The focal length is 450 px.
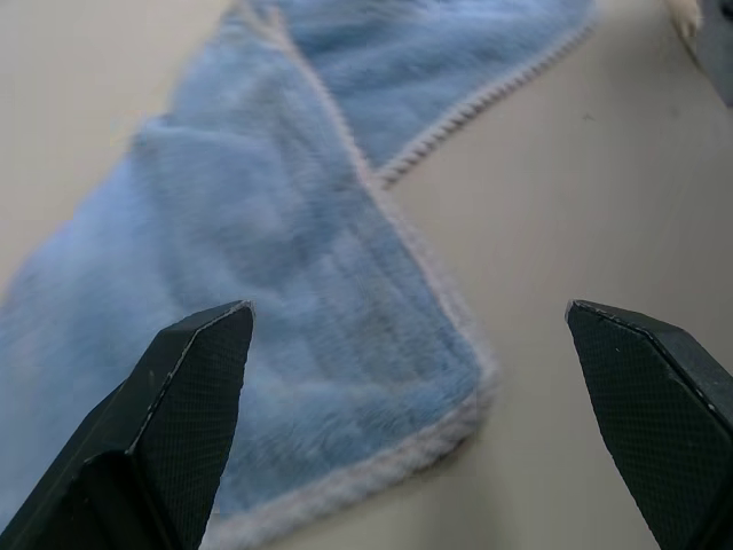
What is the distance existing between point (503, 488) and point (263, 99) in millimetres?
203

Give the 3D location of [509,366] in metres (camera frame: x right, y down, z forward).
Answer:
(0.042, 0.027, 0.132)

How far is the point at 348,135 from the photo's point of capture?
20.4 centimetres

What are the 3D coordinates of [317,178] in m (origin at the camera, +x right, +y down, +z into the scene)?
(-0.020, -0.041, 0.187)

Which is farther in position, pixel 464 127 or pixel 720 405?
pixel 464 127

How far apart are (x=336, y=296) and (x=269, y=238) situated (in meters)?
0.037

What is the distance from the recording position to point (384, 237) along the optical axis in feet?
0.559

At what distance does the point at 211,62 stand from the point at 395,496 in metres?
0.265

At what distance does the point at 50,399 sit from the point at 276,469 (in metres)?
0.077

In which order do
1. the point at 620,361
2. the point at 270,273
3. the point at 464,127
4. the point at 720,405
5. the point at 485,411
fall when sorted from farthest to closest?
the point at 464,127, the point at 270,273, the point at 485,411, the point at 620,361, the point at 720,405

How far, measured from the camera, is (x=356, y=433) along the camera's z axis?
4.87 inches

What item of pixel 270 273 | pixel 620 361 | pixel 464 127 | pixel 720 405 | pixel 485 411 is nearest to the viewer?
pixel 720 405

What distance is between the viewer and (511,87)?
22.6cm

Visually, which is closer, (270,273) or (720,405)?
(720,405)

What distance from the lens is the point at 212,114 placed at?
0.228 m

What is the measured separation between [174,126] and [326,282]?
13.9 centimetres

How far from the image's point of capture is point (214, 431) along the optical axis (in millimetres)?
79

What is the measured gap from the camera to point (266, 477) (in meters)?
0.118

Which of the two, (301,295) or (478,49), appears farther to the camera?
(478,49)

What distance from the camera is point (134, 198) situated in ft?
0.645

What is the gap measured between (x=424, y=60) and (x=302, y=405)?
0.198 meters

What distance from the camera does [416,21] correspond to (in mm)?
272

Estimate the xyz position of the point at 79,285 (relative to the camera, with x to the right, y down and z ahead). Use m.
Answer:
(-0.108, 0.004, 0.168)
